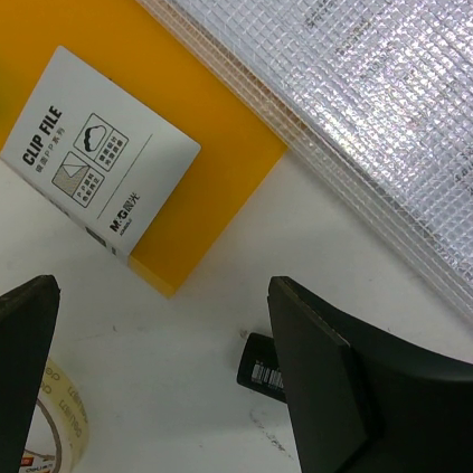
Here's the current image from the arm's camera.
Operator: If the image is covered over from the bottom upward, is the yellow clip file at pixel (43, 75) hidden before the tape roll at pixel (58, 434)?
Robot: no
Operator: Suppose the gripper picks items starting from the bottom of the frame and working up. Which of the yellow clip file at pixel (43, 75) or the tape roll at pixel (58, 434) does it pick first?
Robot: the tape roll
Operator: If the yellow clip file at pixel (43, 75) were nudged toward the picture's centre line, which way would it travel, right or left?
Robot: right
